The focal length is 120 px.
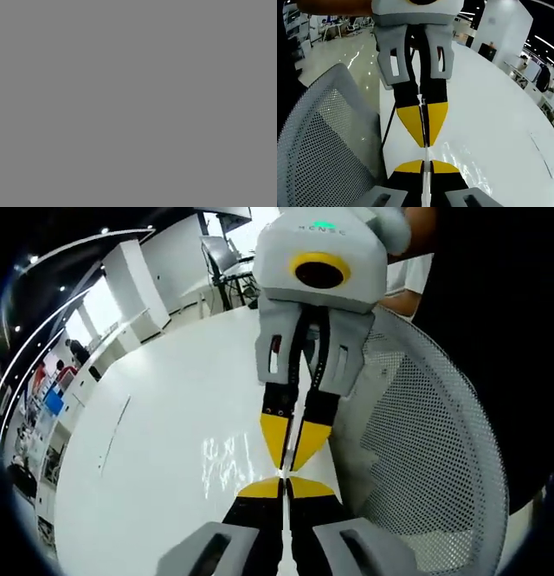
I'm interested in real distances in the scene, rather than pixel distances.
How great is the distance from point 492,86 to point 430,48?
64.0 centimetres

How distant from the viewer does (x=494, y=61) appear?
196.8 centimetres

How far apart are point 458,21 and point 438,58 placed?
6.196 m

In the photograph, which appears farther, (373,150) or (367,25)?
(367,25)

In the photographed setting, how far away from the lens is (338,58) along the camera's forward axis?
2.327m

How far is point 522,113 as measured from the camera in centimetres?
43.4

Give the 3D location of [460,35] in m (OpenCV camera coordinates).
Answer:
(2.061, -3.208, 4.467)

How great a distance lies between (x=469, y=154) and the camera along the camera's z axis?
23.9cm

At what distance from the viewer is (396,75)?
0.101m

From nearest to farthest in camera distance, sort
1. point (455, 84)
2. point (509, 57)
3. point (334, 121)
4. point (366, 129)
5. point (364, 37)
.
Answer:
point (334, 121)
point (366, 129)
point (455, 84)
point (509, 57)
point (364, 37)

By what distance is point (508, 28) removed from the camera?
1407 mm

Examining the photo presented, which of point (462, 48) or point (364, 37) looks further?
point (364, 37)

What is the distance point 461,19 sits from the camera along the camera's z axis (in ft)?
13.837

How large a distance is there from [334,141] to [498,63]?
286.3cm

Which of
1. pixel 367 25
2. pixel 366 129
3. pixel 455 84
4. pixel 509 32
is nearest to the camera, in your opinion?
pixel 366 129

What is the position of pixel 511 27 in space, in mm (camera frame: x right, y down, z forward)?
(1936, -1616, 1376)

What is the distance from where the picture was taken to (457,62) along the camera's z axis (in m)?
0.727

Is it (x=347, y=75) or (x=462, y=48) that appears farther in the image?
(x=462, y=48)

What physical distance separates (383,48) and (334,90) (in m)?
0.143

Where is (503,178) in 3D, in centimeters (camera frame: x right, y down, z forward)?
(22.2, 19.8, 18.5)

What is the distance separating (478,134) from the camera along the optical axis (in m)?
0.291

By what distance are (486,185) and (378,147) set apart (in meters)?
0.259

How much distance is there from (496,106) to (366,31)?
6461mm
